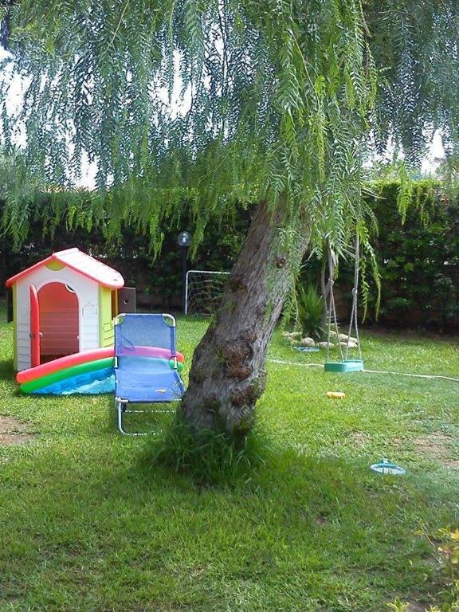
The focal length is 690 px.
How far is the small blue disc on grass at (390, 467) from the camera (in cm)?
428.9
